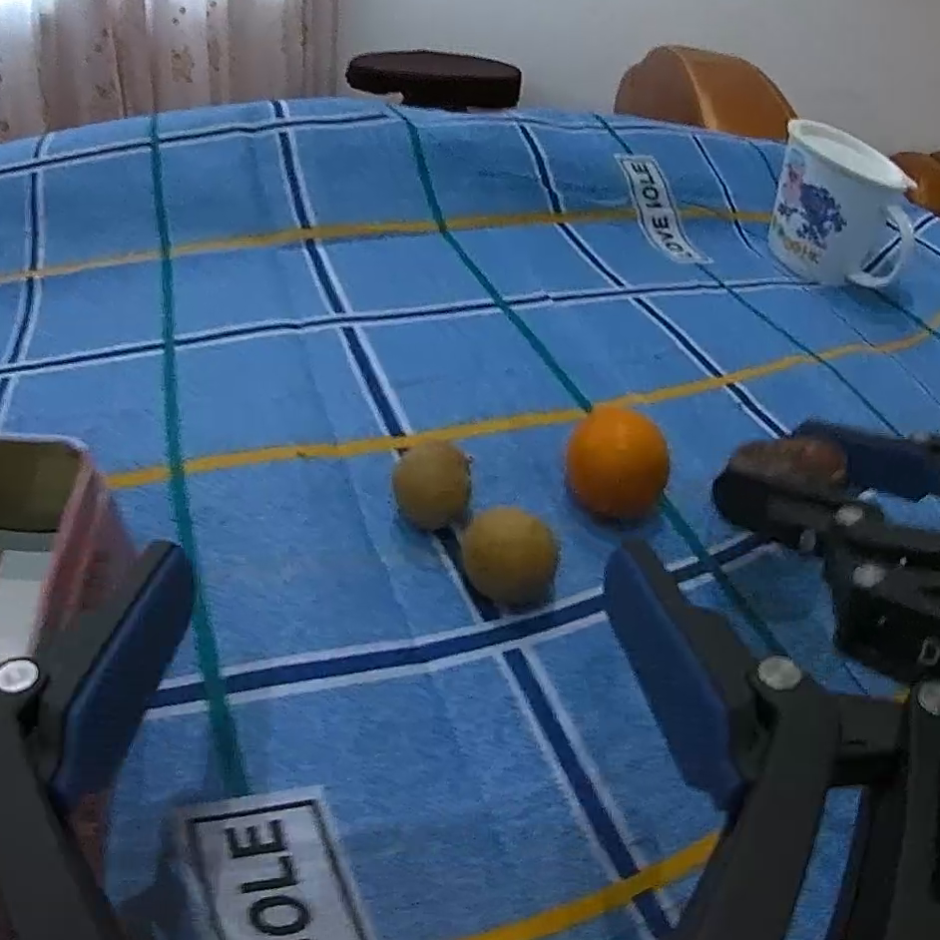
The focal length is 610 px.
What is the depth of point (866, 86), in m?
1.73
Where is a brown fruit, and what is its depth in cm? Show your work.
Pixel: (506, 549)
Edge pixels: (509, 507), (509, 604)
Span in pixels = 604 - 507 = 97 px
Physical span ≈ 2.7 cm
Distance from the camera = focal length * physical span / span in pixels = 610 * 2.7 / 97 = 17.0 cm
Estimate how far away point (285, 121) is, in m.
0.34
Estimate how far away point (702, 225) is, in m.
0.38
